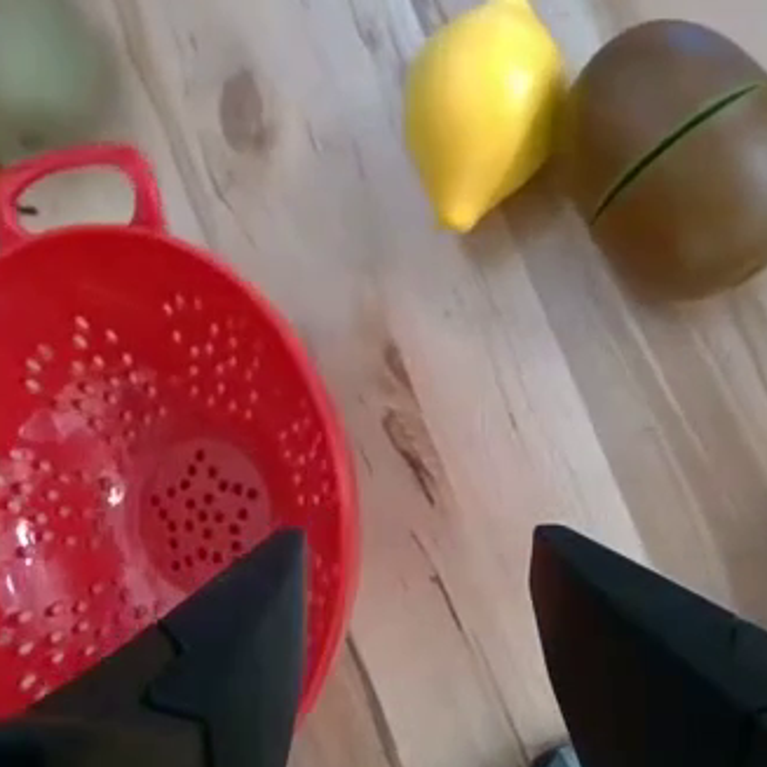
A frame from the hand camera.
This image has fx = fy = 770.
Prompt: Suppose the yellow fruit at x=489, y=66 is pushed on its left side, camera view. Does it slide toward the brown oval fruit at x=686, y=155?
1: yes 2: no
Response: 1: yes

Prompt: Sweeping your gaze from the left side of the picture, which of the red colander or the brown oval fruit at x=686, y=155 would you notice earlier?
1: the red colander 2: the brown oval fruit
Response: 1: the red colander

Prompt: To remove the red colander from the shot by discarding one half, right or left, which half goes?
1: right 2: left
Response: 2: left

